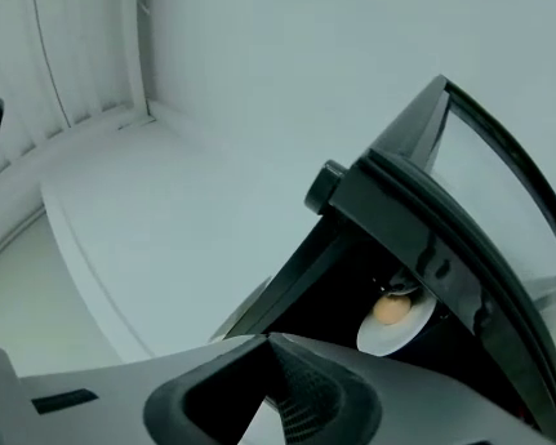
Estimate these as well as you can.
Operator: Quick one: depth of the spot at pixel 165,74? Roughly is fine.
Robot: 1.04 meters
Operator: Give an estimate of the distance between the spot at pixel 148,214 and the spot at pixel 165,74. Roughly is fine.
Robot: 0.99 meters
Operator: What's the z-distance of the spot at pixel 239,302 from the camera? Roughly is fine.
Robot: 0.75 meters
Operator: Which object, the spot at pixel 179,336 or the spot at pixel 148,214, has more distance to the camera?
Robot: The spot at pixel 148,214
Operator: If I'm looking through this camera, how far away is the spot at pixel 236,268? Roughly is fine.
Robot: 0.83 meters
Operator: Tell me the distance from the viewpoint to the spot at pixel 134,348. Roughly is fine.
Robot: 0.52 meters
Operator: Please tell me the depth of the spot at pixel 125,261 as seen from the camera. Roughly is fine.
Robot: 0.71 meters
